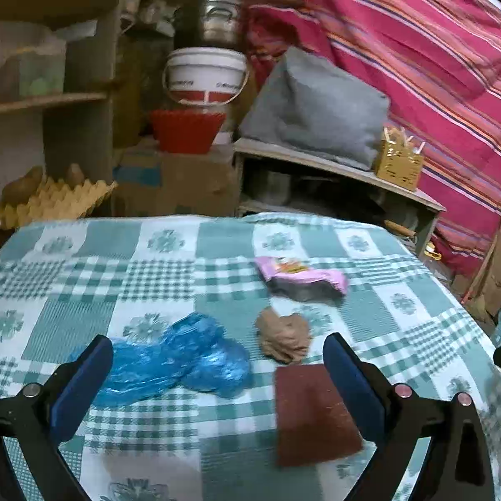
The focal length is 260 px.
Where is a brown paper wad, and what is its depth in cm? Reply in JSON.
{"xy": [283, 335], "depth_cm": 18.8}
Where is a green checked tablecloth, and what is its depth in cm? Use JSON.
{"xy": [158, 421], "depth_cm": 15.5}
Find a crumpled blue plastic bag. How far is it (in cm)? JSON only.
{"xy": [175, 362], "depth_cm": 16.6}
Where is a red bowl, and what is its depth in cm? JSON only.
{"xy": [185, 129], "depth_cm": 65.3}
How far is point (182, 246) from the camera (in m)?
0.337
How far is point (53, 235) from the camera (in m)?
0.330
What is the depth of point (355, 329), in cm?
24.2
